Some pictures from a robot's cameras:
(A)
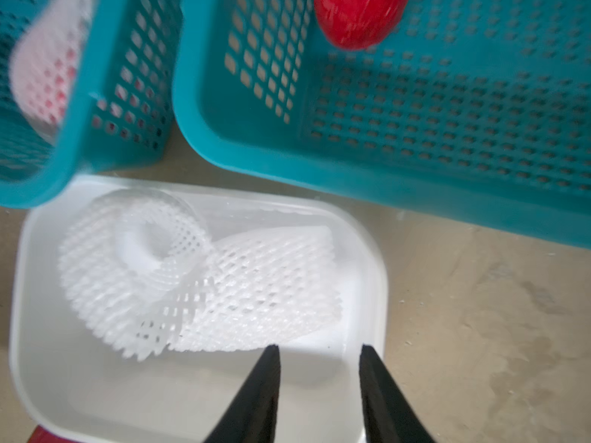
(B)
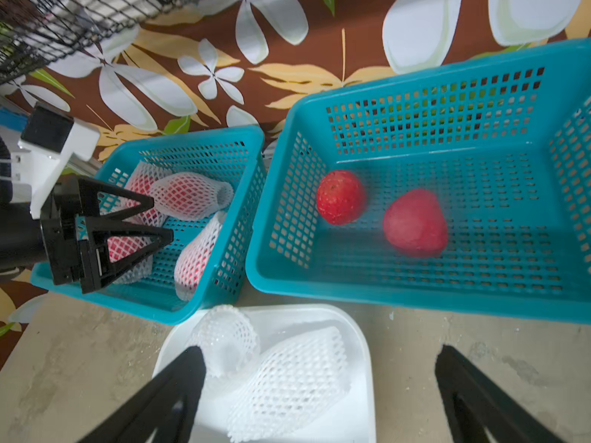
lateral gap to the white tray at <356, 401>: Right: 1.5 in
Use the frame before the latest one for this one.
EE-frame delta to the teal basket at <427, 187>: Right: 1.8 in / up: 2.0 in / forward: 1.5 in
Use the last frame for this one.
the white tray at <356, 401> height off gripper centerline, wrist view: Down: 7.5 in
